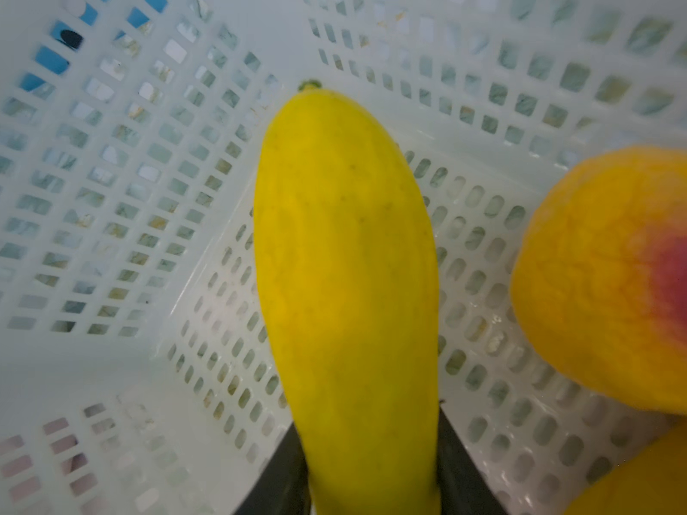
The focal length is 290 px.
How much further from the lens than the point at column 653, row 373 is the point at column 214, row 42? Tell me briefly. The point at column 214, row 42 is 8.4 cm farther back.
Let me know how far beyond the long yellow fruit located at column 346, row 267 the point at column 25, row 414 sits along the viewing direction. Tell me briefly. Depth difference is 7.6 cm.
Can you tell how far the point at column 70, row 240 is from the camera? Tell me briefly. 14.1 cm, roughly.
